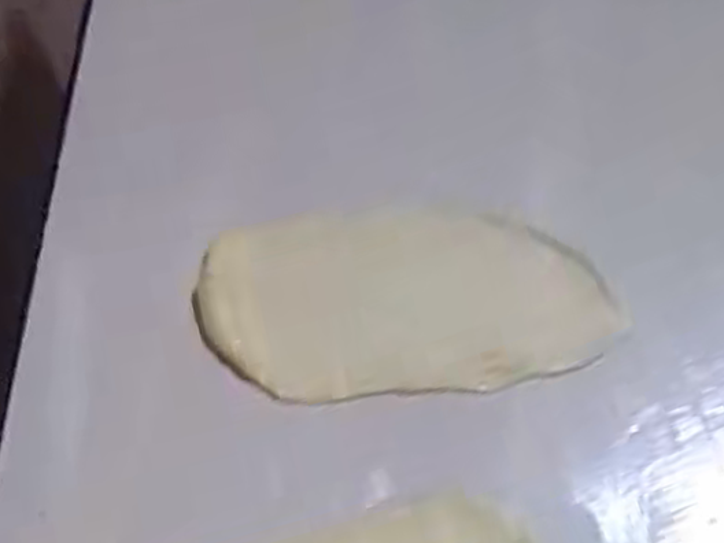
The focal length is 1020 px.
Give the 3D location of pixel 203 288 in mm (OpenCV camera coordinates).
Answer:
(-62, 7, 398)

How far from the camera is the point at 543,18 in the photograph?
49.7 centimetres

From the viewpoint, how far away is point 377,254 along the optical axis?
0.409 m

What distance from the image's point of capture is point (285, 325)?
39.5 cm

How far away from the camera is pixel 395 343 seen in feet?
1.282

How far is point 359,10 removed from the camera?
19.58 inches

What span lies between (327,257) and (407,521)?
11.2 centimetres

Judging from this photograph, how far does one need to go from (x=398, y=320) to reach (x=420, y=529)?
84 millimetres

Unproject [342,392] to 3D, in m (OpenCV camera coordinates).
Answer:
(-0.008, 0.046, 0.385)

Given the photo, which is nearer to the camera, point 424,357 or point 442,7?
point 424,357

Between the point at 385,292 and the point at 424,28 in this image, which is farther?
the point at 424,28

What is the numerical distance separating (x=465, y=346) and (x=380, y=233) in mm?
60

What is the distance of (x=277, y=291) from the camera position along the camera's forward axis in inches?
15.76

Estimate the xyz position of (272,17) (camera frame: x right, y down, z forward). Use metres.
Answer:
(-0.042, -0.118, 0.481)

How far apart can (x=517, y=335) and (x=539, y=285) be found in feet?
0.073

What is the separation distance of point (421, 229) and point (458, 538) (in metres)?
0.126

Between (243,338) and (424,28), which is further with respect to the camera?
(424,28)

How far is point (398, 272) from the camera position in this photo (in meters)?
0.403

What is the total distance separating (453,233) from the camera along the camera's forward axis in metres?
0.409

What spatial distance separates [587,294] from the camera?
0.392 meters

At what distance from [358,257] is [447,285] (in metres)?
0.038
